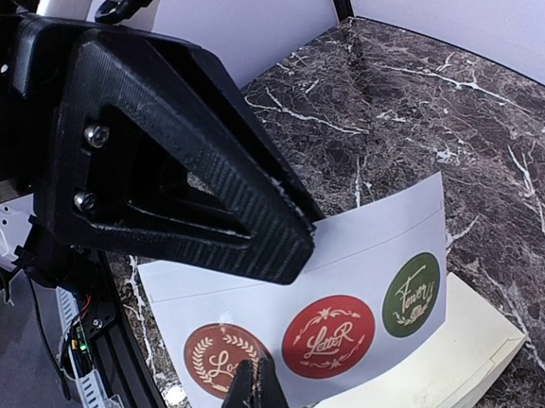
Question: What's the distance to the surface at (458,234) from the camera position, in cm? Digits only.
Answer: 32

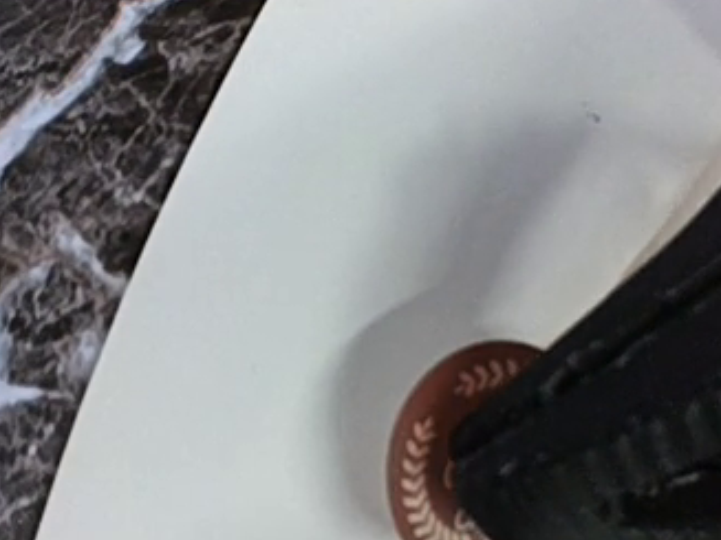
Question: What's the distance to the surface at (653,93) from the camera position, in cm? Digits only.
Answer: 11

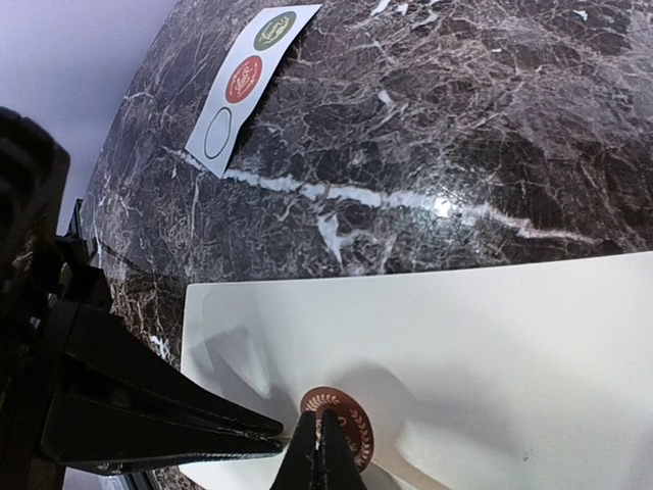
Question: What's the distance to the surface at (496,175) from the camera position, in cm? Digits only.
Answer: 9

